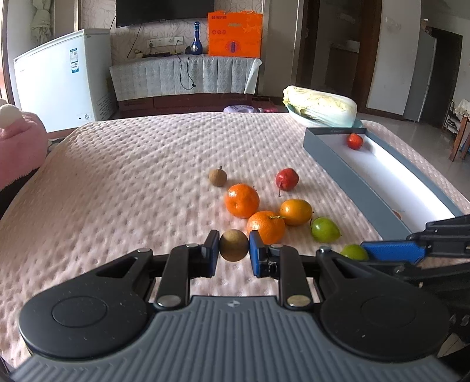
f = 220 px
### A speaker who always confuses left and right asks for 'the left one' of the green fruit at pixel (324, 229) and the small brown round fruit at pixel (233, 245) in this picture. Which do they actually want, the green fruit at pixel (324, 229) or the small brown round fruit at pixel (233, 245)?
the green fruit

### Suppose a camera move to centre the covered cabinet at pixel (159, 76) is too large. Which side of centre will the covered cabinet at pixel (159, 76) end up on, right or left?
right

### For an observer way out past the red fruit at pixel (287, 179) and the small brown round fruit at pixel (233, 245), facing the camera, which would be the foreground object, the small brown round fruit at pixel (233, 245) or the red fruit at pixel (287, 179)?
the red fruit

